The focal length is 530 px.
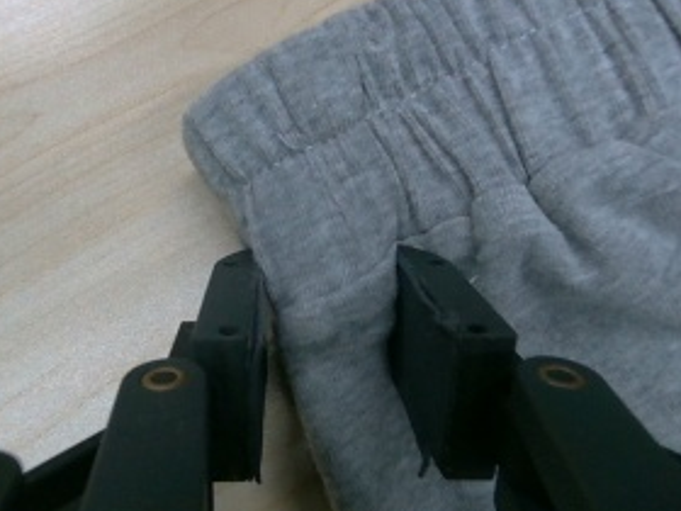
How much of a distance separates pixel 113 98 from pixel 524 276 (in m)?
0.102

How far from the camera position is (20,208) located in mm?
116

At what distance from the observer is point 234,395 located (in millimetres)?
67

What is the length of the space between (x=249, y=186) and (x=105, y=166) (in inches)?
1.99

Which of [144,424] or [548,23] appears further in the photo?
[548,23]

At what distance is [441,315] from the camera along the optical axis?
75 millimetres

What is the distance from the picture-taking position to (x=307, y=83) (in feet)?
0.321

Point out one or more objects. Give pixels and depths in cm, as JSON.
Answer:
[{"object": "elastic waistband", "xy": [528, 74], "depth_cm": 10.3}]

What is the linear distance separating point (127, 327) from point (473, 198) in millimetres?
76

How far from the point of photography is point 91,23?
5.13 inches

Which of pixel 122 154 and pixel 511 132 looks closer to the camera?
pixel 511 132

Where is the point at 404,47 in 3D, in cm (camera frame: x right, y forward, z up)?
(1.2, 10.3, 4.0)

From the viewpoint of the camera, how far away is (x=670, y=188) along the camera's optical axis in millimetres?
99

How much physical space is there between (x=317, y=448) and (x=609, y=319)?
0.180ft

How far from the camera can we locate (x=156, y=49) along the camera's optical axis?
0.429 ft

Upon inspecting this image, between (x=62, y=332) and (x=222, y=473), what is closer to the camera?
(x=222, y=473)

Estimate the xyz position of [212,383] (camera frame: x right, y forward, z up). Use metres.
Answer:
(-0.016, 0.066, -0.016)

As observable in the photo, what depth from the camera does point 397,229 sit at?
9.2 cm
